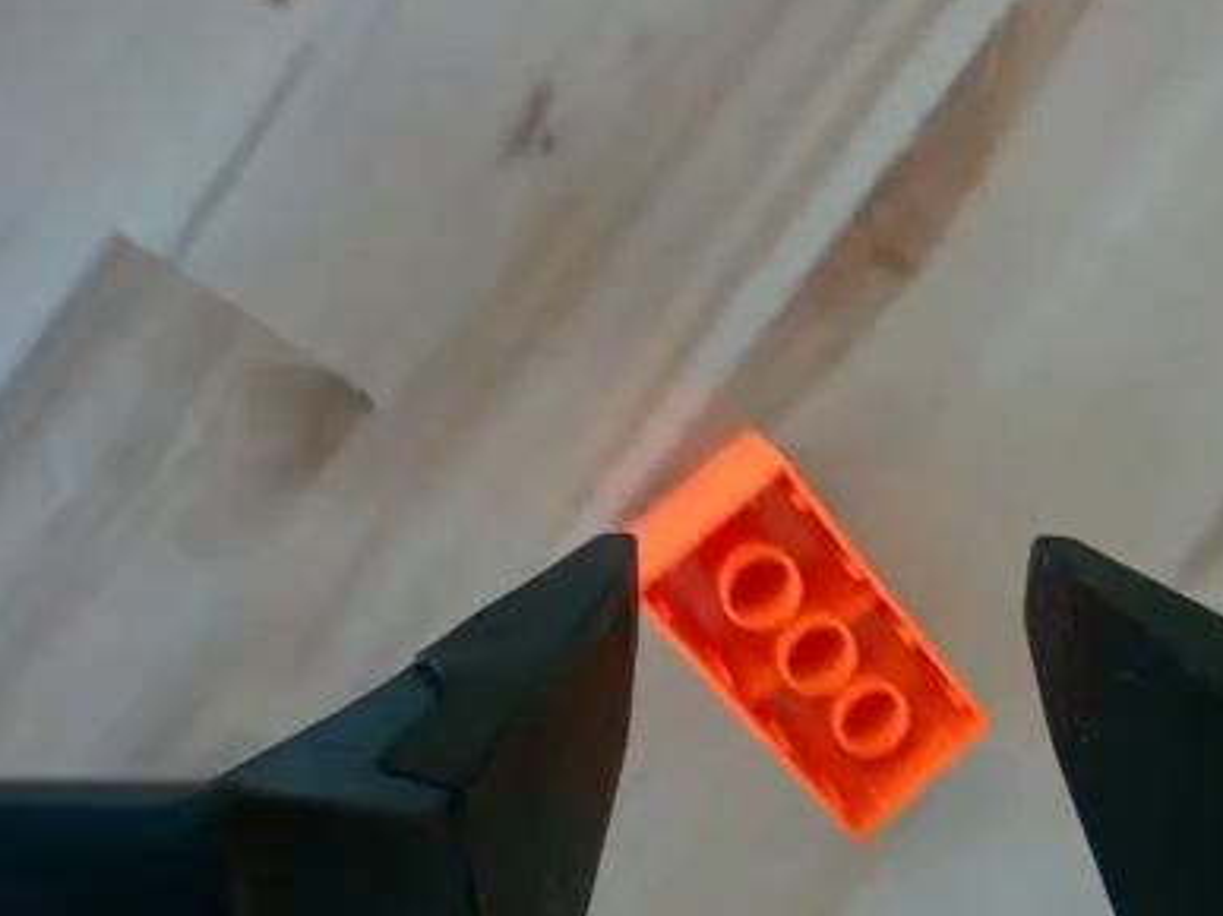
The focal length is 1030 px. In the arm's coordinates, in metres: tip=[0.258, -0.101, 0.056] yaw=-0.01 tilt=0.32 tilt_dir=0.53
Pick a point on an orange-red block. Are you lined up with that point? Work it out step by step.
Orange-red block: pixel (772, 608)
Going straight down, the gripper lands at: (721, 465)
Offset right in the image: about 0.007 m
Offset up in the image: about -0.023 m
Image right, in the arm's axes = (cos(yaw), sin(yaw)) = (cos(-0.01), sin(-0.01)) = (1.000, -0.010)
Image up, in the arm's axes = (-sin(yaw), cos(yaw)) = (0.010, 1.000)
Move = offset right * image right + offset up * image up = 0.007 * (1.000, -0.010) + (-0.023) * (0.010, 1.000) = (0.007, -0.023) m
Target = tip + move = (0.258, -0.101) + (0.007, -0.023) = (0.265, -0.124) m
Distance to move = sqrt(0.007^2 + (-0.023)^2) = 0.024 m
Lined up (within 0.02 m)? 0.024 >= 0.02, so no
